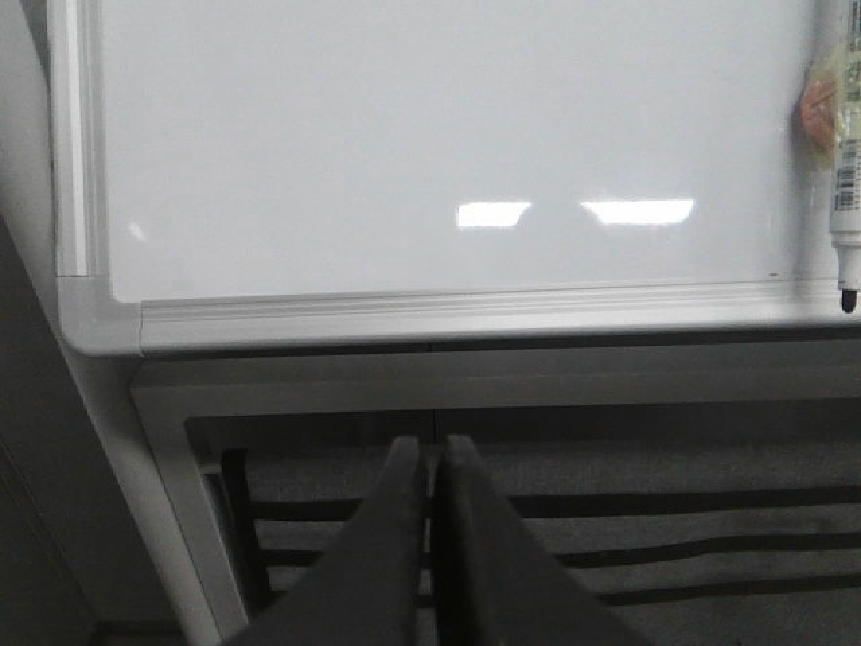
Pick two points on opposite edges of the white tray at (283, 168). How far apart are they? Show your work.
Physical span ≈ 28.0 cm
Edges: (58, 178), (806, 156)
Span in the image = √((806 - 58)² + (178 - 156)²) = 748 px
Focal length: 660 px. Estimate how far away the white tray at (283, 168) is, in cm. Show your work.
Depth = focal length × physical span / span in the image = 660 × 28.0 / 748 = 24.7 cm
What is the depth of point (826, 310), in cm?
24.9
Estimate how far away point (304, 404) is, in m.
0.304
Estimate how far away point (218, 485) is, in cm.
34.3
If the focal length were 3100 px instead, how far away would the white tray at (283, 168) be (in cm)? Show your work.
Depth = focal length × physical span / span in the image = 3100 × 28.0 / 748 = 116.0 cm
